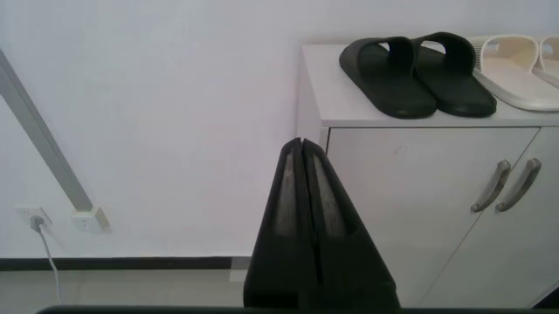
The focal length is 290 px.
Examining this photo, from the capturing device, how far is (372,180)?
28.5 cm

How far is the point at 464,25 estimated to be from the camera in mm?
426

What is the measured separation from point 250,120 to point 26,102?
14.08 inches

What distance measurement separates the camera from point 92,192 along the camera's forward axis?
1.930ft

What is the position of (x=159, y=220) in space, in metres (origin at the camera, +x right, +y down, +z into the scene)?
(-0.270, 0.137, 0.647)

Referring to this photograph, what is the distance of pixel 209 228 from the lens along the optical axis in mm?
669

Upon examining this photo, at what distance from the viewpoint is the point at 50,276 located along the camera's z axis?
0.73 m

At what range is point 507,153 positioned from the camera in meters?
0.28

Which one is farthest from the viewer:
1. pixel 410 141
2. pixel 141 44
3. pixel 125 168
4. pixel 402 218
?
pixel 125 168

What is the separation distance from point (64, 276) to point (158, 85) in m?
0.63

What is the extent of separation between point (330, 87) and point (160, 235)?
22.57 inches

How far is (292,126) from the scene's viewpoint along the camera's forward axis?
1.660 ft

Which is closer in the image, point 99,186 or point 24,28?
point 24,28

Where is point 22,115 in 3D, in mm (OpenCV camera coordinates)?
(-417, -72, 460)

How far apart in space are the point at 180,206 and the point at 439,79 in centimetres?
53.6

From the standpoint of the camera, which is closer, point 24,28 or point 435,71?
point 435,71

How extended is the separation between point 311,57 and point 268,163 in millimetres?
239

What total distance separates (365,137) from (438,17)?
29.8 centimetres

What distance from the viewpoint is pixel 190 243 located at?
0.70 meters

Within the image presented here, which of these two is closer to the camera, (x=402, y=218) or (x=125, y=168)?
(x=402, y=218)

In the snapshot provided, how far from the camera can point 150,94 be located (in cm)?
46.3

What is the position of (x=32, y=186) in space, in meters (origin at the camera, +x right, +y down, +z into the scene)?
(-0.499, 0.053, 0.574)

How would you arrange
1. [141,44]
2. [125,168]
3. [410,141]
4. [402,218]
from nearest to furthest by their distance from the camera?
[410,141], [402,218], [141,44], [125,168]
